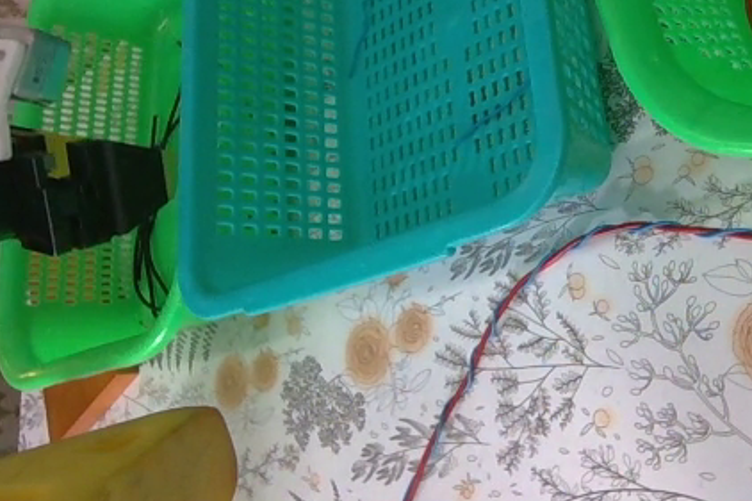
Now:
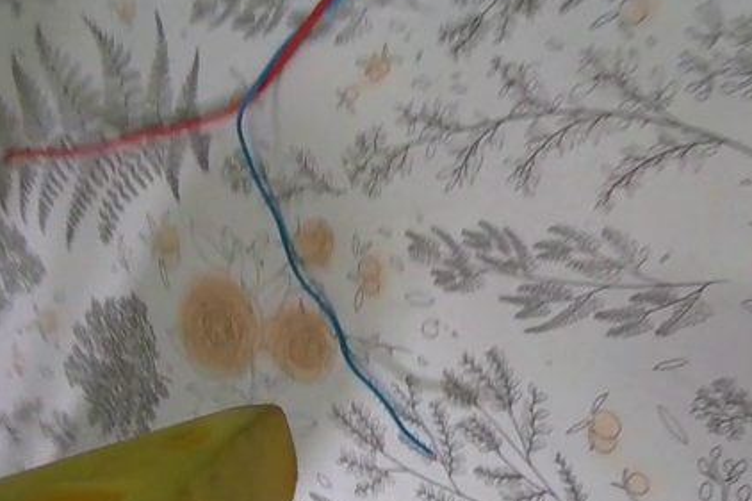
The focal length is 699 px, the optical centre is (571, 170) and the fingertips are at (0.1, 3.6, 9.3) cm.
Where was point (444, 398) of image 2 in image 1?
out of view
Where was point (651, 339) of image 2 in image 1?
out of view
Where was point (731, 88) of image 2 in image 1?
[671, 457]
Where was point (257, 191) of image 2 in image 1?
out of view
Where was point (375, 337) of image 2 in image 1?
out of view
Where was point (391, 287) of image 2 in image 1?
out of view
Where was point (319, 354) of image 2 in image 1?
out of view
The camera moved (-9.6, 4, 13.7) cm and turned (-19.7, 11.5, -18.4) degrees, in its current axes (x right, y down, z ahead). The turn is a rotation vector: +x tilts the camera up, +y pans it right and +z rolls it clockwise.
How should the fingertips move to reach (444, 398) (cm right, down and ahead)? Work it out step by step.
Match in image 1: out of view, so can't triangulate
Depth by eye: about 24.2 cm
Right of the camera = (x - centre x) * depth / focal length = (444 - 571) * 24.2 / 699 = -4.4 cm
Down from the camera = (y - centre y) * depth / focal length = (398 - 170) * 24.2 / 699 = 7.9 cm
Offset = (right, down, depth) - fingertips = (-4.4, 7.9, 24.2) - (0.1, 3.6, 9.3) = (-4.5, 4.3, 14.9) cm
Is that point where the fingertips would close? no
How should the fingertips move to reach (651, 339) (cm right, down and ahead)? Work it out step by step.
Match in image 1: out of view, so can't triangulate
Depth by eye: about 21.8 cm
Right of the camera = (x - centre x) * depth / focal length = (651 - 571) * 21.8 / 699 = 2.5 cm
Down from the camera = (y - centre y) * depth / focal length = (339 - 170) * 21.8 / 699 = 5.3 cm
Offset = (right, down, depth) - fingertips = (2.5, 5.3, 21.8) - (0.1, 3.6, 9.3) = (2.4, 1.7, 12.5) cm
Is that point where the fingertips would close? no
